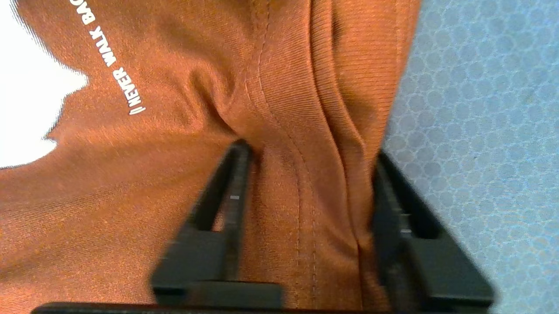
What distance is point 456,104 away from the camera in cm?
12.1

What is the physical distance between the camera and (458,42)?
0.116m

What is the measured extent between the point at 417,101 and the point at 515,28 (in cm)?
4.8

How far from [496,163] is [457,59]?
0.164ft

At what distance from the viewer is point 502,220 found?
0.127 m

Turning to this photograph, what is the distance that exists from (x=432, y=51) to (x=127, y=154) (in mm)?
130

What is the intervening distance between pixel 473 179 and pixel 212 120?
4.62 inches

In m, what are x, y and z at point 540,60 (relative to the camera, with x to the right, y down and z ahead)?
(0.108, -0.041, 0.115)

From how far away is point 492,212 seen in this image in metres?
0.127

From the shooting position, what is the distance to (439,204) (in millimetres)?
128

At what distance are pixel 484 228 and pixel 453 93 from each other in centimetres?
6.4

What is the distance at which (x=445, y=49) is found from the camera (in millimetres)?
116

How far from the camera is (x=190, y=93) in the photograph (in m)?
0.104

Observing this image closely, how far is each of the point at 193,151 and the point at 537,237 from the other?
15.7 centimetres

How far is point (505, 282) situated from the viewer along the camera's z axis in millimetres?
130

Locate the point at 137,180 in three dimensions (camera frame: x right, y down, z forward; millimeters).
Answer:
(-55, 9, 107)

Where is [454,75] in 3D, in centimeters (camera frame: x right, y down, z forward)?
(7.4, -3.5, 11.9)

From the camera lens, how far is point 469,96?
0.394 ft
